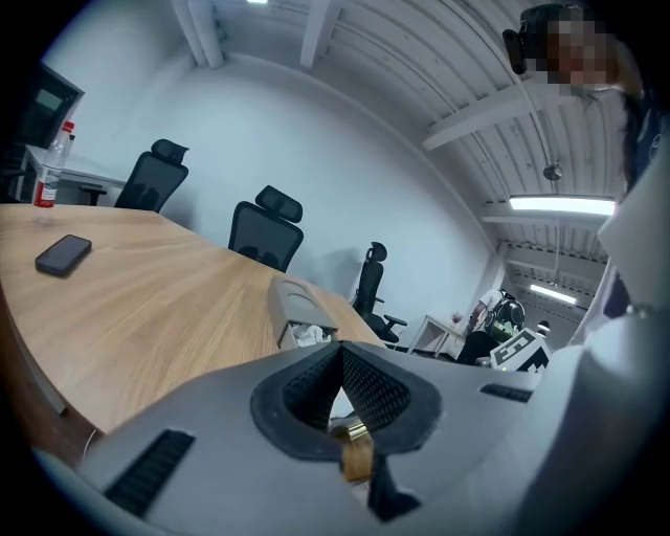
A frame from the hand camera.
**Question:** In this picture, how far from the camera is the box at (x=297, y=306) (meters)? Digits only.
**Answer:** 0.343

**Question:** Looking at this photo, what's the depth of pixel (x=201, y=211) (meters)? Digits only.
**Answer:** 1.208

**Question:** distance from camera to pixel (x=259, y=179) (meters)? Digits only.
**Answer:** 1.316

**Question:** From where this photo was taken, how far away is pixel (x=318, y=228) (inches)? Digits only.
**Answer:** 62.4

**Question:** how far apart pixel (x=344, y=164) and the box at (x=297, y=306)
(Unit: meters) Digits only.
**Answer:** 1.661

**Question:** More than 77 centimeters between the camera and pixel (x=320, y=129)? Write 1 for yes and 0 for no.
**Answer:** 1

